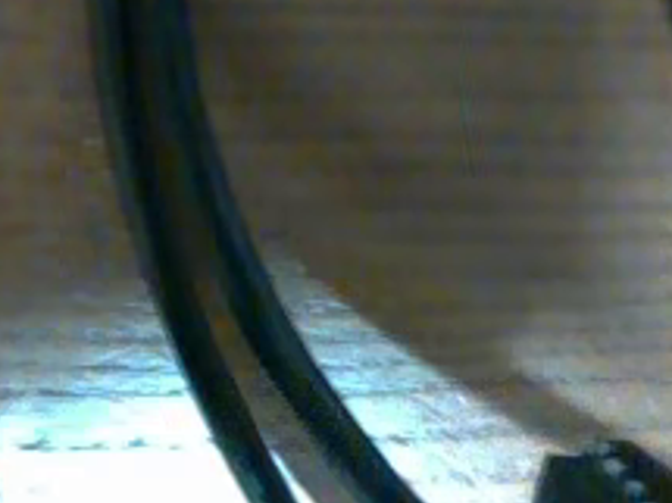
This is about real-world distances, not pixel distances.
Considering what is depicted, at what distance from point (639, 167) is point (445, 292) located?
0.084 ft

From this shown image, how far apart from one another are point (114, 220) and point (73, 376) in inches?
0.69

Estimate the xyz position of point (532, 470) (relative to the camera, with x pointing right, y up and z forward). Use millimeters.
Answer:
(22, -25, 123)

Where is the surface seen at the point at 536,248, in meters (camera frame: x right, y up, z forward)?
(0.022, 0.001, 0.114)

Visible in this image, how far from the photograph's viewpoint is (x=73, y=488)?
11.1cm

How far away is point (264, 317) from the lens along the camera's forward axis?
0.11 meters

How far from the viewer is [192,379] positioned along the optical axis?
108 mm

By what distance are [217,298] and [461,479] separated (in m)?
0.04

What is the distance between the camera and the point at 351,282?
0.364 ft

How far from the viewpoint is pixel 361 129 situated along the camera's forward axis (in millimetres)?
106

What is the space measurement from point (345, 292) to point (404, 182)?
1.3 centimetres

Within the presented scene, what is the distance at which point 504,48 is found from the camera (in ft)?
0.35

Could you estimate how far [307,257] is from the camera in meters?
0.11

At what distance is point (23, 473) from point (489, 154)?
6.0 cm

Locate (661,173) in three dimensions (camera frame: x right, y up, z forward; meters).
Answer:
(0.036, 0.009, 0.115)

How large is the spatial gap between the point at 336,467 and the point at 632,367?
0.04 metres

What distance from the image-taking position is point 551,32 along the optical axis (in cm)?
10.7

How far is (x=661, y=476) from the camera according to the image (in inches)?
3.50
